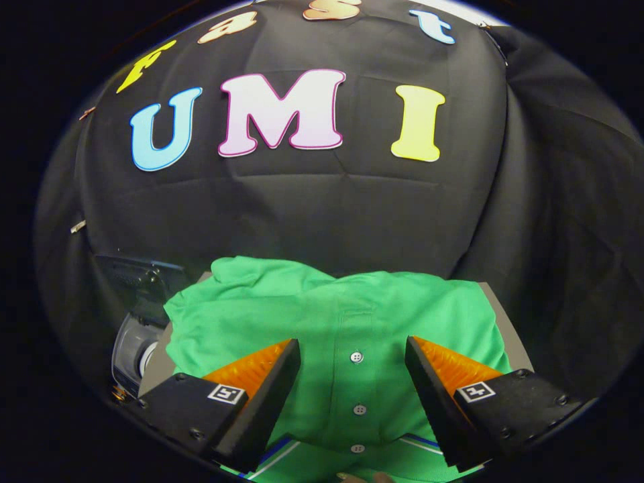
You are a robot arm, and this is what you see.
From this vantage point, how far off is point (318,155)?
=> roughly 0.574 m
What's the camera's distance to point (253,107)?
=> roughly 0.481 m
Of the two, point (241,173) and point (457,238), which is closest to the camera?
=> point (241,173)
Point (357,104) and point (236,245): which of them is farther from the lens?
=> point (236,245)
How far is point (325,159) from me, looking through this camera?
=> roughly 0.579 m
need distance point (357,104) to point (253,107)
=> roughly 0.286 m
Length of the straight line joining point (241,173) and point (325,159)?
=> roughly 0.246 m
